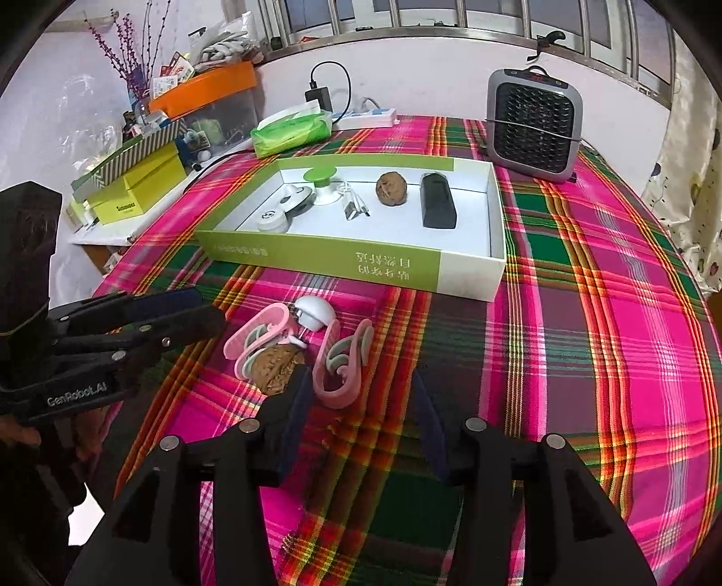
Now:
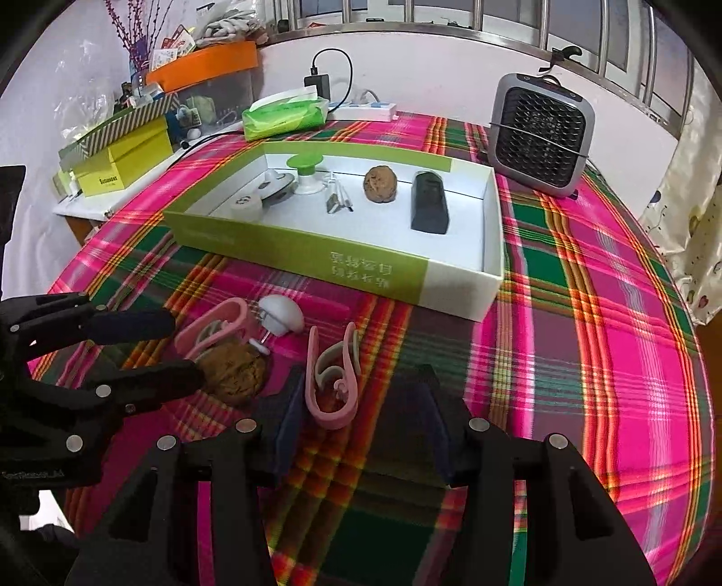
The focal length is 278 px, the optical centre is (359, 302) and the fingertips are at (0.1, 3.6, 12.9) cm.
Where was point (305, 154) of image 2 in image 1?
[319, 167]
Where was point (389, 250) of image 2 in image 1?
[406, 246]
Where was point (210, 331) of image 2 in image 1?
[256, 335]
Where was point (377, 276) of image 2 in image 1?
[399, 269]
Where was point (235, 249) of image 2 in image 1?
[266, 259]
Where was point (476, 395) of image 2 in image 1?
[494, 365]
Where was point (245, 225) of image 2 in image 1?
[273, 237]
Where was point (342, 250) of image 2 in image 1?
[365, 250]
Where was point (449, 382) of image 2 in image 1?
[469, 356]
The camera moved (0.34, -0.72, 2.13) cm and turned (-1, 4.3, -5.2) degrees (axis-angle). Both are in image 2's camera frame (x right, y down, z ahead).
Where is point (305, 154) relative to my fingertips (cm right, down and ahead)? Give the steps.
Same point in image 1: (319, 167)
Lens distortion: too large to triangulate
Estimated depth: about 22.8 cm
Right of the camera: about -5.0 cm
Down from the camera: about -13.7 cm
Offset = (right, down, depth) - fingertips = (-5.0, -13.7, 22.8) - (0.1, 3.6, 12.9) = (-5.1, -17.3, 9.9) cm
Between the fingers? no
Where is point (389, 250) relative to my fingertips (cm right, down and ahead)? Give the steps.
Same point in image 1: (406, 246)
Lens distortion: small
Corrected for the turn = (406, 246) rotated by (1, -4.3, 5.2) degrees = (390, 245)
Disparity in y = 245 - 250 = -5 px, too small to triangulate
Estimated depth: about 12.9 cm
Right of the camera = (x - centre x) * depth / focal length = (389 - 359) * 12.9 / 278 = 1.4 cm
Down from the camera = (y - centre y) * depth / focal length = (250 - 302) * 12.9 / 278 = -2.4 cm
Offset = (right, down, depth) - fingertips = (1.4, -2.4, 12.9) - (0.1, 3.6, 12.9) = (1.3, -6.0, 0.0) cm
Between the fingers? no
